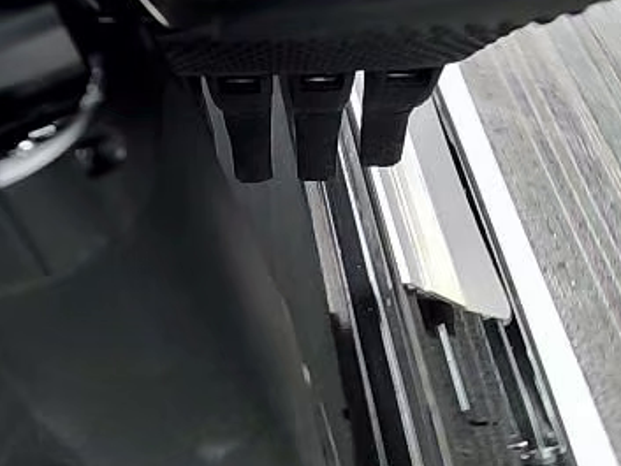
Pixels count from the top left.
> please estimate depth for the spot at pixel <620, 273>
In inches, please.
22.7 inches, roughly.
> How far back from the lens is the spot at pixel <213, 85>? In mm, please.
The spot at pixel <213, 85> sits about 105 millimetres away.
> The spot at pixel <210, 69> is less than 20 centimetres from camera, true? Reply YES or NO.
YES.
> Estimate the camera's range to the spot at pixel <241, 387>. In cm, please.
The spot at pixel <241, 387> sits about 7.8 centimetres away.
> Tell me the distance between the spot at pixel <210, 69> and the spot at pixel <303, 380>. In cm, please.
My estimate is 5.7 centimetres.
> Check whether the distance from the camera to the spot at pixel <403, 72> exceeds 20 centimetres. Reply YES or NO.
NO.
